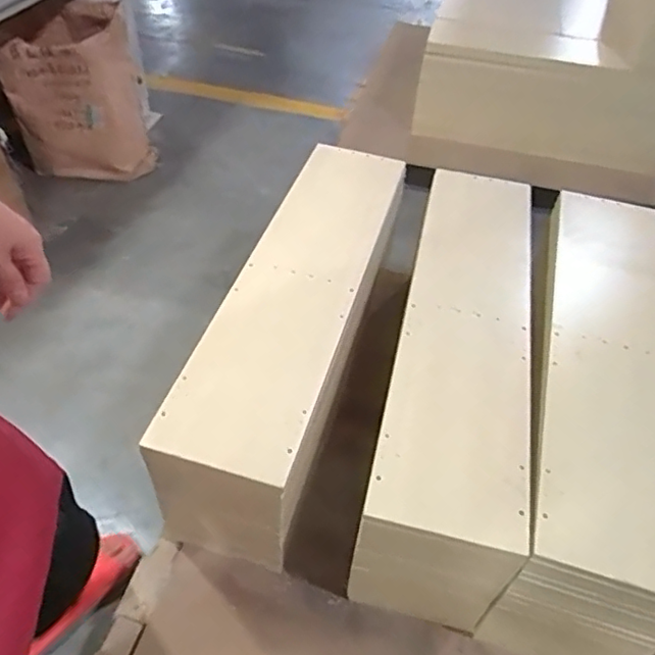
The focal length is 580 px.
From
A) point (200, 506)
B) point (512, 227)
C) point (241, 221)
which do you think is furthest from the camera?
point (241, 221)

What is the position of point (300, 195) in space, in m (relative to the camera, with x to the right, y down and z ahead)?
(-0.054, -0.266, 1.171)

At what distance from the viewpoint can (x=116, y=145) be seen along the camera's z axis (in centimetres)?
194.8

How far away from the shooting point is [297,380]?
85.0cm

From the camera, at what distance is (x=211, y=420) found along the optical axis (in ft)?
2.569

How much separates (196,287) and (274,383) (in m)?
0.928

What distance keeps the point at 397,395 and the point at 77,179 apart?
1.475 metres

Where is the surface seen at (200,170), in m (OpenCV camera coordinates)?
(-0.442, -0.545, 2.026)

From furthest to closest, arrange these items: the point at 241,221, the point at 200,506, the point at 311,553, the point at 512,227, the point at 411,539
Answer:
the point at 241,221 → the point at 512,227 → the point at 311,553 → the point at 200,506 → the point at 411,539

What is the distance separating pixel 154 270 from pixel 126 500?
763mm

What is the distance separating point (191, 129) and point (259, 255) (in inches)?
54.59

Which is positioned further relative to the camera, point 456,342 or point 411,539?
point 456,342

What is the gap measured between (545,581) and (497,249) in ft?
1.955

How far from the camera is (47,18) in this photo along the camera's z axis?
1.833 metres

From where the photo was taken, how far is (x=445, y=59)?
1844mm

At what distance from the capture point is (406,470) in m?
0.746

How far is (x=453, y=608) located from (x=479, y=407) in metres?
0.299

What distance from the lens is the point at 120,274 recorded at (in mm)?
1710

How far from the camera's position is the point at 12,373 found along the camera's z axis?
130.2 centimetres

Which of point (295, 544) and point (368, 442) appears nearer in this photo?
point (295, 544)

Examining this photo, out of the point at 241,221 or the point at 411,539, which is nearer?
the point at 411,539

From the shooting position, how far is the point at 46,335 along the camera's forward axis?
1457mm

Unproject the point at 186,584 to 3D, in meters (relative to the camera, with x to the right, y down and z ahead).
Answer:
(-0.224, 0.407, 0.923)
